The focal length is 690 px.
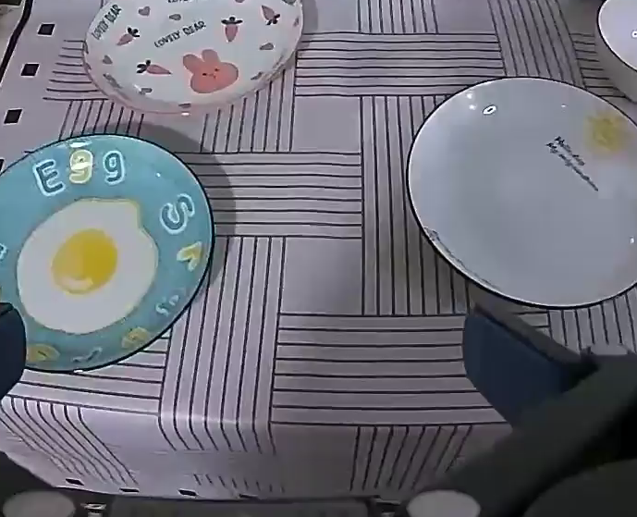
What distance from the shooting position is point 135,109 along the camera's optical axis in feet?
1.83

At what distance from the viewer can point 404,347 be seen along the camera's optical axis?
45.7 cm

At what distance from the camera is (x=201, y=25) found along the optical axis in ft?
2.02

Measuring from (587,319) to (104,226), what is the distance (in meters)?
0.36

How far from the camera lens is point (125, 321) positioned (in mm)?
467

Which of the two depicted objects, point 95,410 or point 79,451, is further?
point 79,451

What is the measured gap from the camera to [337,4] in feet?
2.06

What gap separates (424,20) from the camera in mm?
613

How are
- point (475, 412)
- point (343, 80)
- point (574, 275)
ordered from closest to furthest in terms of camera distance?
point (475, 412) → point (574, 275) → point (343, 80)

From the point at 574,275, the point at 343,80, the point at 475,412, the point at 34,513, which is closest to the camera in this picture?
the point at 34,513

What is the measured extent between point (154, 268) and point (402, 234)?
180 mm

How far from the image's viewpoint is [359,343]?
46.1cm

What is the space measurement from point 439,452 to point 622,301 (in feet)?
0.54

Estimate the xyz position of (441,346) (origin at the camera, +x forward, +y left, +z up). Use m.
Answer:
(0.457, -0.083, -0.060)

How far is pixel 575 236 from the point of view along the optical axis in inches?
19.34

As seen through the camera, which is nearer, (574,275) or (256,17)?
(574,275)

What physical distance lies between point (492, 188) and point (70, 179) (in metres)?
0.33

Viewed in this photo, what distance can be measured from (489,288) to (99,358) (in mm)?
264

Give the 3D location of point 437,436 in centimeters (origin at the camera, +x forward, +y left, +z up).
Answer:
(44.3, -8.0, -11.9)

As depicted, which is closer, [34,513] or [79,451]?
[34,513]

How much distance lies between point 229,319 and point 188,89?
0.723ft

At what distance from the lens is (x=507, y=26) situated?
1.997 ft

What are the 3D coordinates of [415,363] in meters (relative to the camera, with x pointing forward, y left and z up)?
(0.451, -0.064, -0.070)
